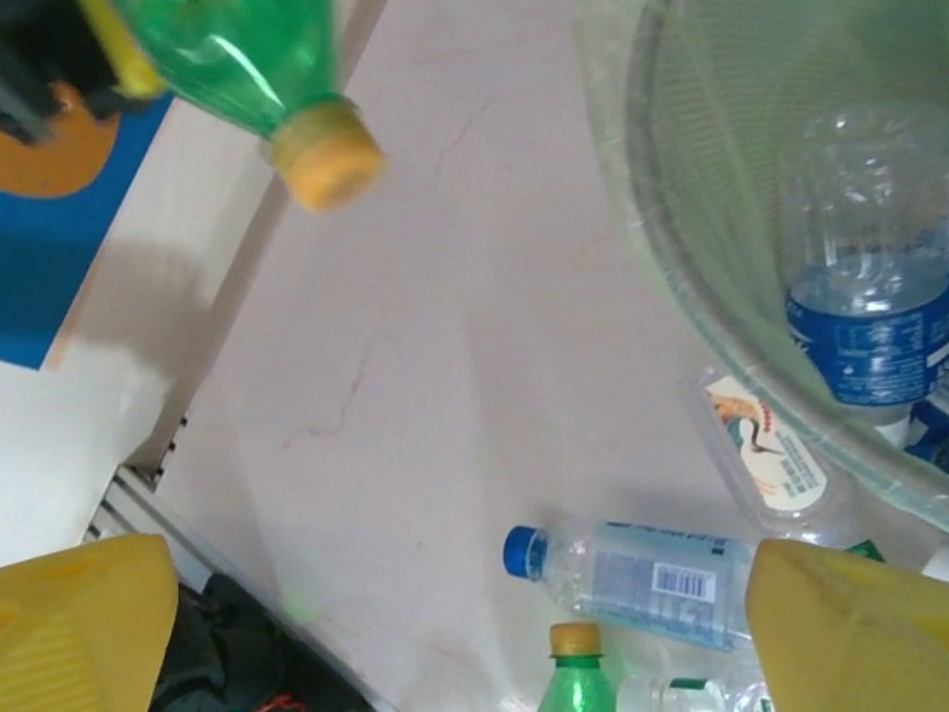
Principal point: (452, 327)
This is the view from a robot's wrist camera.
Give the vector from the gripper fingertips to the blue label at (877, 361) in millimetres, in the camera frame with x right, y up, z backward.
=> (179, 19, -192)
